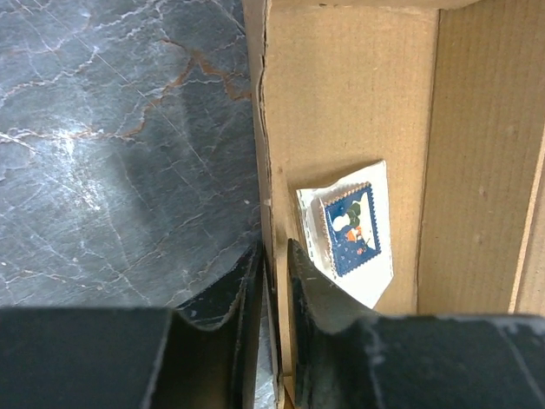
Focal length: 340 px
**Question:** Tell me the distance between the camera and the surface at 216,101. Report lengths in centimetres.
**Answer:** 12.8 cm

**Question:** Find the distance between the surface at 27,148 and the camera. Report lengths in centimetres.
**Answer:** 11.3 cm

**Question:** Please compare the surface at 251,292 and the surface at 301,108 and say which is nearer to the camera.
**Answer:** The surface at 251,292

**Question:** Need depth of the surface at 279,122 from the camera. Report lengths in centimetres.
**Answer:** 13.9 cm

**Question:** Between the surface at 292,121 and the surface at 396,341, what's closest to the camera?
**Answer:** The surface at 396,341

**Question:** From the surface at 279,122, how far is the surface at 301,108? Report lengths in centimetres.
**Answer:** 1.1 cm

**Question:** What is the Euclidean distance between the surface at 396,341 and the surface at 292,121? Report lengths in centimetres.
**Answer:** 11.9 cm

